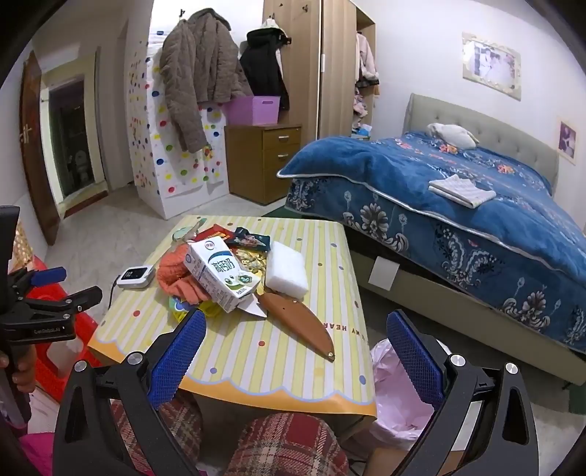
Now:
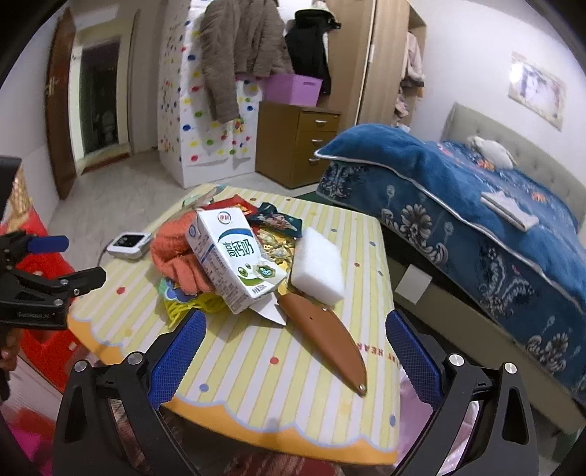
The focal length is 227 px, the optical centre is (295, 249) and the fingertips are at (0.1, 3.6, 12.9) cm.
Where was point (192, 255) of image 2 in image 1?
[190, 276]
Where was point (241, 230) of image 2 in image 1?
[223, 252]
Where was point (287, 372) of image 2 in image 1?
[272, 350]
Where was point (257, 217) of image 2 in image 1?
[233, 240]
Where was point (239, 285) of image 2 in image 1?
[227, 290]
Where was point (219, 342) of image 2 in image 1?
[220, 337]
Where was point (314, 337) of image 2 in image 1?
[288, 323]
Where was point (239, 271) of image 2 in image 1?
[226, 281]
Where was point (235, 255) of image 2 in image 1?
[221, 271]
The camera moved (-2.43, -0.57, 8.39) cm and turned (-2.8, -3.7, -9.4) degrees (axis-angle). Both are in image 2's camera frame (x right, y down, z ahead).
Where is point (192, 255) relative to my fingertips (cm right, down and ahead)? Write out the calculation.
In image 1: (190, 276)
Lens distortion: too large to triangulate
Estimated depth ≈ 22.2 cm
Right of the camera ≈ -11.0 cm
Down from the camera ≈ 0.7 cm
From the fingertips = (right, down, depth) − fingertips = (-11.0, 0.7, 22.2) − (0.1, 3.6, 12.9) = (-11.1, -2.9, 9.3) cm
Would the fingertips close on that exact spot? no
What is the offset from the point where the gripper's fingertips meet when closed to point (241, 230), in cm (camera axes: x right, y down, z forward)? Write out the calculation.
In image 1: (223, 252)
Lens distortion: small
With the camera's turn undone = (223, 252) rotated by (2.8, 3.7, 9.4) degrees = (240, 231)
Parallax in x = 240 − 241 = -1 px, too small to triangulate
Estimated depth ≈ 22.3 cm
Right of the camera ≈ -5.5 cm
Down from the camera ≈ -1.9 cm
From the fingertips = (right, down, depth) − fingertips = (-5.5, -1.9, 22.3) − (0.1, 3.6, 12.9) = (-5.6, -5.5, 9.4) cm
Would the fingertips close on that exact spot? no
